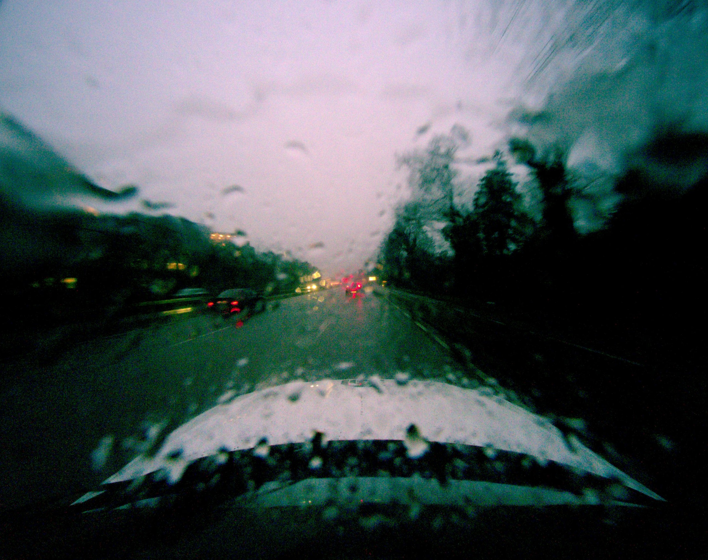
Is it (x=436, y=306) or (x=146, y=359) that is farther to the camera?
(x=436, y=306)

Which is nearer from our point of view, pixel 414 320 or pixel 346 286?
pixel 414 320

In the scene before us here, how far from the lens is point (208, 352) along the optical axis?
234 inches

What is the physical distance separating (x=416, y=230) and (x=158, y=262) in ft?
126

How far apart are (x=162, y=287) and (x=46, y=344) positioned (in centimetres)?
3629

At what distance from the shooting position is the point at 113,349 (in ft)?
21.9

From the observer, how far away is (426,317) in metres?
10.6

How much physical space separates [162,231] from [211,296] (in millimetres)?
35057

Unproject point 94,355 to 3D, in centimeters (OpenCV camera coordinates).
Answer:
(-618, 176, 619)

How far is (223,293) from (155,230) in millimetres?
35221

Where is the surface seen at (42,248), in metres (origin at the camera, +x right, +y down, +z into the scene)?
(-27.73, -2.55, 23.23)

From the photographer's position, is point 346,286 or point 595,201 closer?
point 595,201

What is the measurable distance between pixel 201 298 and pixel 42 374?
6.93 meters

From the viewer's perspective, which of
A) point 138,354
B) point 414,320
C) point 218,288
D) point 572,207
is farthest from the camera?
point 572,207

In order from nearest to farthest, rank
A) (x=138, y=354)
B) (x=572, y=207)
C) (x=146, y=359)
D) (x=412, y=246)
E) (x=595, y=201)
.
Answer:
(x=146, y=359), (x=138, y=354), (x=595, y=201), (x=572, y=207), (x=412, y=246)

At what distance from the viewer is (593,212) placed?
1326 centimetres

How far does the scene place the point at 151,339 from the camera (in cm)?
779

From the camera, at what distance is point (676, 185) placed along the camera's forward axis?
589 inches

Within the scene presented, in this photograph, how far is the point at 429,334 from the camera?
7.76 metres

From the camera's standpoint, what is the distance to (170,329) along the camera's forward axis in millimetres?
9184

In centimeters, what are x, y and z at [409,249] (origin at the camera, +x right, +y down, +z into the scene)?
(1207, -690, 6395)

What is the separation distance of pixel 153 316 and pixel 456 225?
95.2ft

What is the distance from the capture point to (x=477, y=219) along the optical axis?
104 feet
